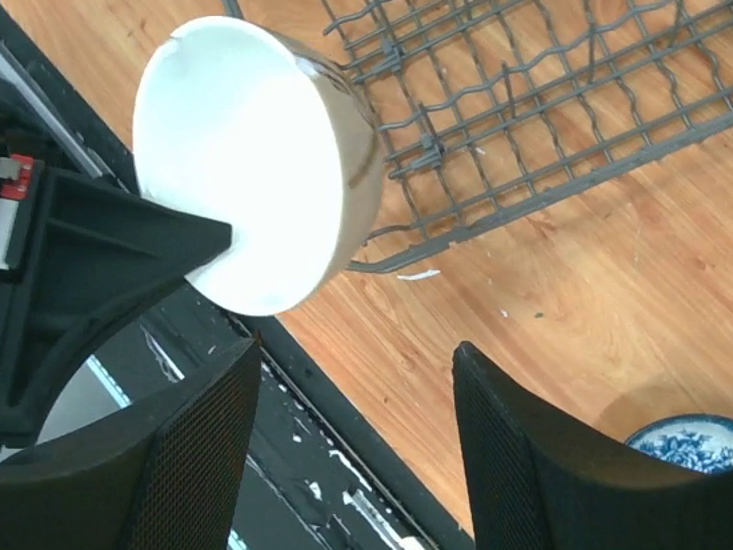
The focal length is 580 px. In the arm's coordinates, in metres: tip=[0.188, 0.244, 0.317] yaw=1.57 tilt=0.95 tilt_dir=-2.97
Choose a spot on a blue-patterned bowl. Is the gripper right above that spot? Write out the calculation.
Blue-patterned bowl: at (705, 442)
Where the gripper would land: (463, 326)
Error right in the image: about 0.163 m
Error up in the image: about -0.077 m
Image right, in the arm's axes = (cos(yaw), sin(yaw)) = (cos(1.57), sin(1.57)) = (0.001, 1.000)
Image up, in the arm's axes = (-sin(yaw), cos(yaw)) = (-1.000, 0.001)
Move = error right * image right + error up * image up = 0.163 * (0.001, 1.000) + (-0.077) * (-1.000, 0.001) = (0.077, 0.163) m
Goal = tip + move = (0.188, 0.244) + (0.077, 0.163) = (0.265, 0.407) m
Length of the move = sqrt(0.077^2 + 0.163^2) = 0.180 m
Lined up (within 0.02 m)? 0.180 >= 0.02, so no
